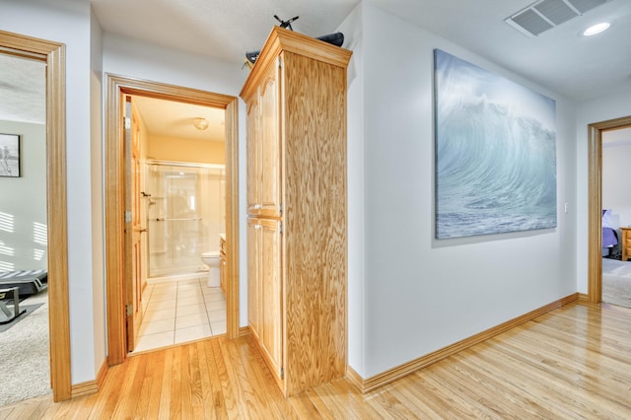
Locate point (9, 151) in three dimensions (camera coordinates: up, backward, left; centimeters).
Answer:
(80, -362, 420)

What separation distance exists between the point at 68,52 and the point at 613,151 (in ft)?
30.0

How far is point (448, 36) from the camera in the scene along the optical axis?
1.93 meters

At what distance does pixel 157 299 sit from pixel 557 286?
470cm

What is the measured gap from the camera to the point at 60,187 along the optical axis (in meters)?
1.53

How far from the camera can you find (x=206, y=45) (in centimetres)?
204

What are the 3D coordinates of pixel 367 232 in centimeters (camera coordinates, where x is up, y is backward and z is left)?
(-14, -161, -32)

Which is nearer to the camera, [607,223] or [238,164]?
[238,164]

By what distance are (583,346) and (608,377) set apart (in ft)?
1.44

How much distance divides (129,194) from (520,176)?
3363mm

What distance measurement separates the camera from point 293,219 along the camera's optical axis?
156 cm

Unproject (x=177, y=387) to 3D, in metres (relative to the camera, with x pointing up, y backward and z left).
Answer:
(-1.12, -1.66, 0.86)

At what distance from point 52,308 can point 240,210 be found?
4.26ft

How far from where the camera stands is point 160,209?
15.1 ft

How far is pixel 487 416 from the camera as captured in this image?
1.43 meters

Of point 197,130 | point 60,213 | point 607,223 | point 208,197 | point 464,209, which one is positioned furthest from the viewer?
point 607,223

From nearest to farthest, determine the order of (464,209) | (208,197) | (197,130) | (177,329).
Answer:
(464,209) < (177,329) < (197,130) < (208,197)

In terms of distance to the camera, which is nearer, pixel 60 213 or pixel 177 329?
pixel 60 213

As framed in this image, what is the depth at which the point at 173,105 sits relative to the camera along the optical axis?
3.13m

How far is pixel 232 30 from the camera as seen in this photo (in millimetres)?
1854

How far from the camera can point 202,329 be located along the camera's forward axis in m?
2.46

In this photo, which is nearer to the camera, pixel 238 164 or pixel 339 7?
pixel 339 7

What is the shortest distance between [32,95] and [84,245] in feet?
8.62
